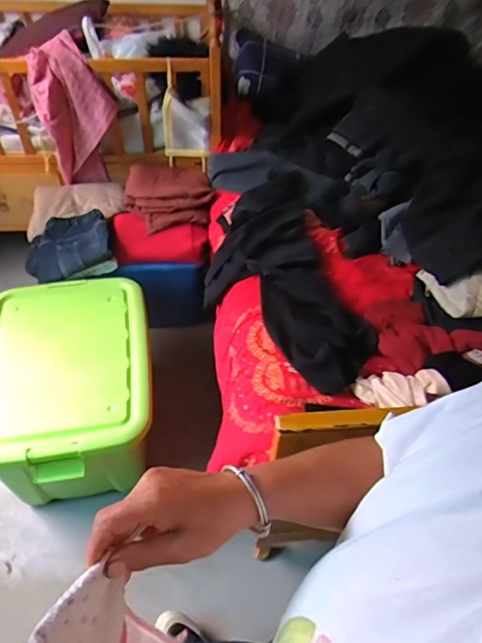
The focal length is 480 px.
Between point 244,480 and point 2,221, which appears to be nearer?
point 244,480

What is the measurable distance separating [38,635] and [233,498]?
6.09 inches

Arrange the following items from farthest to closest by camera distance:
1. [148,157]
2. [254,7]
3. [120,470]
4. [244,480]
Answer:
1. [254,7]
2. [148,157]
3. [120,470]
4. [244,480]

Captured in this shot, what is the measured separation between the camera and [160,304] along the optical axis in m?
1.765

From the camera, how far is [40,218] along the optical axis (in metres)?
1.673

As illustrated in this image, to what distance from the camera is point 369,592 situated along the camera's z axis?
0.279m

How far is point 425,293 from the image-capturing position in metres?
1.272

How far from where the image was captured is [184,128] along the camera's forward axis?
1.720m

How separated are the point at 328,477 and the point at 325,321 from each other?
78.1 centimetres

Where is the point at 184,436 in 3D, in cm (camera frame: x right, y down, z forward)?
(-20.1, 40.7, 169.9)

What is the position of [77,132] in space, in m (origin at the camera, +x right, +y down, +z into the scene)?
(-0.549, -0.636, 1.614)

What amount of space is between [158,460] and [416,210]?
111.9 cm

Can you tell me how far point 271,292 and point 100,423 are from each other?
544 mm

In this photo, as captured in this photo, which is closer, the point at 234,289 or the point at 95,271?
the point at 234,289

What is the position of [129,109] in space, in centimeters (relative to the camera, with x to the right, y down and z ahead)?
(-38.9, -73.7, 166.8)

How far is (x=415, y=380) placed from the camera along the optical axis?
1.026 m

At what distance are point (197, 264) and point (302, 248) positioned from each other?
408 millimetres

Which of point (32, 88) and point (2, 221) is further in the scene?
point (2, 221)

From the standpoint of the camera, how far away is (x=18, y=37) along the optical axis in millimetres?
1781

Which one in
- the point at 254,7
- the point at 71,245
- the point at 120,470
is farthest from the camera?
the point at 254,7

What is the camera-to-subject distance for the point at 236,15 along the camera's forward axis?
2078 mm

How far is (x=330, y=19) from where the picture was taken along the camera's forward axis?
1981 millimetres

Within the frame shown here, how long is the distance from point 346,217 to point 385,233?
171 mm
